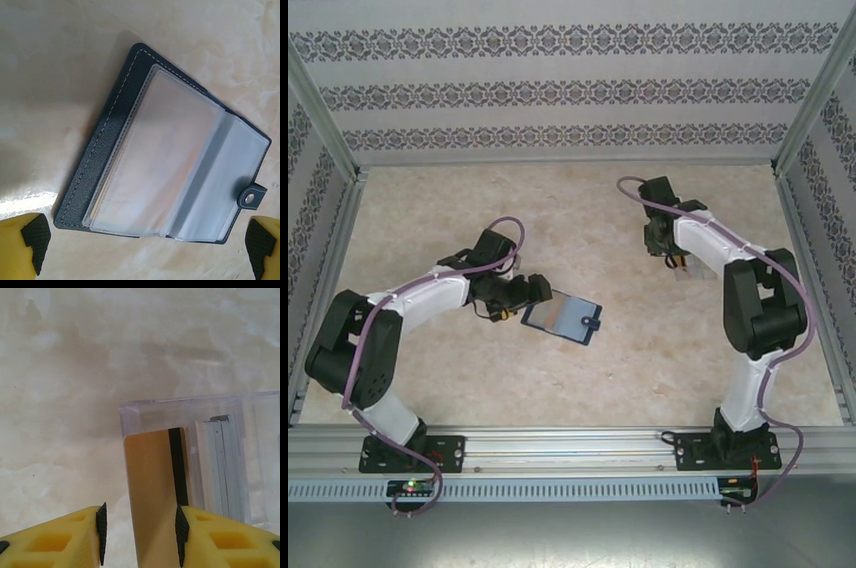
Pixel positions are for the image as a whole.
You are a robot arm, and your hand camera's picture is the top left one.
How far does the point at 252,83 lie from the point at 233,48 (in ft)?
0.115

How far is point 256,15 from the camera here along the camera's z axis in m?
0.155

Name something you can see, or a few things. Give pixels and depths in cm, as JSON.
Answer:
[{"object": "card holder", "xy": [160, 157], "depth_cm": 13.6}]

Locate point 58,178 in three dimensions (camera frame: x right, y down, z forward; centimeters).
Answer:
(-4.2, 2.0, 11.8)

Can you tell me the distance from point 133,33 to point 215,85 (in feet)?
0.226

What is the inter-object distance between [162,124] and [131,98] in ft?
0.080

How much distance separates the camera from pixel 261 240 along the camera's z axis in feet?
0.268

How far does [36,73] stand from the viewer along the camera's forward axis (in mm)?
100

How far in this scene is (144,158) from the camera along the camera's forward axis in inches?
5.15

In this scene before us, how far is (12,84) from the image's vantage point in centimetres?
9.7

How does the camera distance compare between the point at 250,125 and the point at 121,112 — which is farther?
the point at 250,125

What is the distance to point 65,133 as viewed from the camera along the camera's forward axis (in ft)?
0.373

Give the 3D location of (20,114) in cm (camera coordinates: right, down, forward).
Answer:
(-5.2, -1.1, 10.2)

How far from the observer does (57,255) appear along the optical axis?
0.130 meters

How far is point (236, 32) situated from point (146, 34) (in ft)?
0.231

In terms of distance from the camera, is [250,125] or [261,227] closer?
[261,227]

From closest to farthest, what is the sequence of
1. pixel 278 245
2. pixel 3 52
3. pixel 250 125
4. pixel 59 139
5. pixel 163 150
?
pixel 278 245 < pixel 3 52 < pixel 59 139 < pixel 163 150 < pixel 250 125

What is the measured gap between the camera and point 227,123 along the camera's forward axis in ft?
0.507
